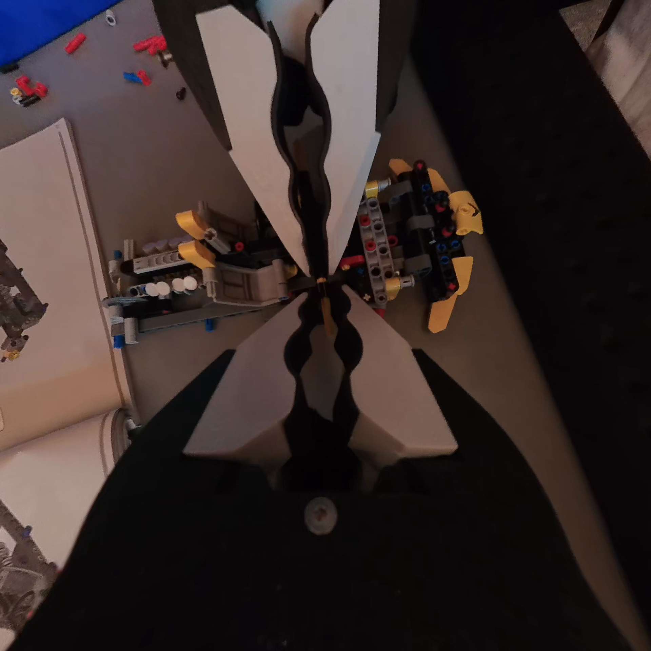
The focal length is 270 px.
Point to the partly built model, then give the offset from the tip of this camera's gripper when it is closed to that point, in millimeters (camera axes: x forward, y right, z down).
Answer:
[246, 281], offset (13, -48, -12)

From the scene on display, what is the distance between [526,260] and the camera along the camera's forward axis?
0.160 meters

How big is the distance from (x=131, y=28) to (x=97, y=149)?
13.5 centimetres

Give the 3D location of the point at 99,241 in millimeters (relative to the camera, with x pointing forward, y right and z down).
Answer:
(211, -175, -65)

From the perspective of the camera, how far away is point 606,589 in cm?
13.6

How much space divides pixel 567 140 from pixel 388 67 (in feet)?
0.467

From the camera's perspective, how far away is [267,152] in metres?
0.113

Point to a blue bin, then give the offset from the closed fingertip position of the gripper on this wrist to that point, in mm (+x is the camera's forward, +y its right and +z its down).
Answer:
(42, 21), offset (98, -260, -265)

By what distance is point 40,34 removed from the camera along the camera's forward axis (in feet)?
0.841

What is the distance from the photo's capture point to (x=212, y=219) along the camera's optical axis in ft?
0.488

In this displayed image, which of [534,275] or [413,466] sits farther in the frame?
[534,275]

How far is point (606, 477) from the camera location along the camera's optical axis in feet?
0.449

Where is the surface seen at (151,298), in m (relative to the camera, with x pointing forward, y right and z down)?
(0.174, -0.111, -0.017)

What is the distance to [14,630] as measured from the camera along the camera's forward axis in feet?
0.488

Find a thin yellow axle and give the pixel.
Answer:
(327, 313)

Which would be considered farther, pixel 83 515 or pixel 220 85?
pixel 83 515

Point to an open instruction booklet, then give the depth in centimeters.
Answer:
(42, 246), 21.2 centimeters

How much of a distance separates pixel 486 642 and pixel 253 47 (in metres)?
0.163

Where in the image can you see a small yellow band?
[320, 280]

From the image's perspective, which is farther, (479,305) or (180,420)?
(479,305)

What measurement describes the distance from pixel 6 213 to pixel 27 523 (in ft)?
0.767

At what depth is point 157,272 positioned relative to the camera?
0.157 meters
